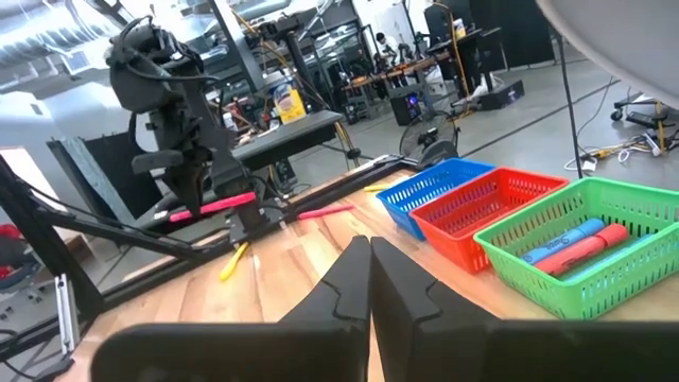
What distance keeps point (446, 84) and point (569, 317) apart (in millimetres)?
5429

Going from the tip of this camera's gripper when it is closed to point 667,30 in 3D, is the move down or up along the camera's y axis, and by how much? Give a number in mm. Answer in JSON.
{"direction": "up", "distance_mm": 81}

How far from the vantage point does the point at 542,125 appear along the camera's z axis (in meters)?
3.239

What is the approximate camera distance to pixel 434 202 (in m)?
0.459

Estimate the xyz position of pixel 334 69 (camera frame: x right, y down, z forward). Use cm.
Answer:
(-3.0, -189.2, 518.2)

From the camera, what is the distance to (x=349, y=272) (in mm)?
78

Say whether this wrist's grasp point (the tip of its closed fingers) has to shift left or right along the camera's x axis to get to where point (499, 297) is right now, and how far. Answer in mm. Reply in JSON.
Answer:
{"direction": "right", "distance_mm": 150}

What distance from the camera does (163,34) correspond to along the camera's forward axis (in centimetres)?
49.0

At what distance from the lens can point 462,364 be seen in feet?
0.148

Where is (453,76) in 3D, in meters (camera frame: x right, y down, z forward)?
(1.695, -1.705, 4.950)

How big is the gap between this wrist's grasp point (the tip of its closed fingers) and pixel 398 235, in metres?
0.432

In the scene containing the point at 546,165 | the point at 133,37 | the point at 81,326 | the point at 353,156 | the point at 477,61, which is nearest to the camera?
the point at 133,37

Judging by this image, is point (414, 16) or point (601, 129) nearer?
point (601, 129)

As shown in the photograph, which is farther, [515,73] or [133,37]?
[515,73]

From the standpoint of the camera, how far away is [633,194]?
0.320 m

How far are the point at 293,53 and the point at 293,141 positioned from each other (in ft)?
1.796

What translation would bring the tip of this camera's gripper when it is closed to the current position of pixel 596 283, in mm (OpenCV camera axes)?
(183, 48, 142)

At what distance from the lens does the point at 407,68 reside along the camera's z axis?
16.557ft

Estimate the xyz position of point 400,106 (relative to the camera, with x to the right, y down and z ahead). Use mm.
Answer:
(1018, -1401, 5466)

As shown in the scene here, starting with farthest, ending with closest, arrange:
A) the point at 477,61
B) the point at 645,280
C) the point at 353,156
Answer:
the point at 477,61, the point at 353,156, the point at 645,280

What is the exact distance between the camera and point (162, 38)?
0.486 m

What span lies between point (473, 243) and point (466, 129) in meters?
4.091

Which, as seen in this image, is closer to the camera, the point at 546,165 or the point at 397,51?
the point at 546,165

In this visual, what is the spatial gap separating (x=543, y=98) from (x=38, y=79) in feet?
21.264

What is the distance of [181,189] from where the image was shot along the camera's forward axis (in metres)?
0.510

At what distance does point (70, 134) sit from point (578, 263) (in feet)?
19.471

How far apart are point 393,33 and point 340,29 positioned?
762 mm
